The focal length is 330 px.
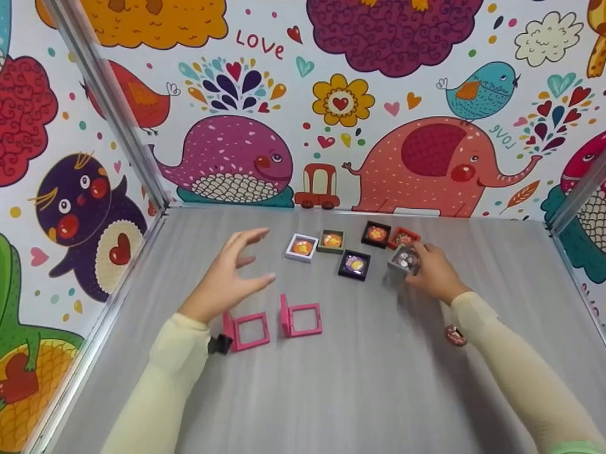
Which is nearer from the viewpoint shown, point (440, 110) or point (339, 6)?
point (339, 6)

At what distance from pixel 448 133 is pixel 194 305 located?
26.27 inches

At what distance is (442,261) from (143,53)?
2.517ft

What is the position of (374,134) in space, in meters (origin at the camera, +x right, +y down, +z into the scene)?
(0.179, -0.230, 0.797)

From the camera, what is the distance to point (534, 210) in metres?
0.911

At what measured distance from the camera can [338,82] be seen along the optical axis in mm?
717

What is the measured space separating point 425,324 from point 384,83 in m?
0.550

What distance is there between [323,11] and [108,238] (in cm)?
72.0

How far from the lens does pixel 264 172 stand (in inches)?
36.91

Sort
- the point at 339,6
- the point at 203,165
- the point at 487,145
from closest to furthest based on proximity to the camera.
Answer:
the point at 339,6 < the point at 487,145 < the point at 203,165

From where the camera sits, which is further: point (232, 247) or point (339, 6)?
point (339, 6)

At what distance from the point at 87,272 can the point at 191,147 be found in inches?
14.88

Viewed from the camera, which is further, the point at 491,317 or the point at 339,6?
the point at 339,6

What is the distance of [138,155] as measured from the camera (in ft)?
3.034

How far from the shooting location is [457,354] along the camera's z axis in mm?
686

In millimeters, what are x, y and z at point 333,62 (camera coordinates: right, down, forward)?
(65, -347, 686)

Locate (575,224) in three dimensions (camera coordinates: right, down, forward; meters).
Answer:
(0.792, -0.005, 0.865)

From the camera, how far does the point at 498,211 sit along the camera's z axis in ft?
3.035

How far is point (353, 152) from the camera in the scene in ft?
2.780

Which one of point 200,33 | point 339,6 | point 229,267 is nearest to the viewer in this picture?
point 229,267

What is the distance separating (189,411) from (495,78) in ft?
2.987

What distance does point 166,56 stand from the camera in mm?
735

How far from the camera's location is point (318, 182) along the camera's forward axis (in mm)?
941
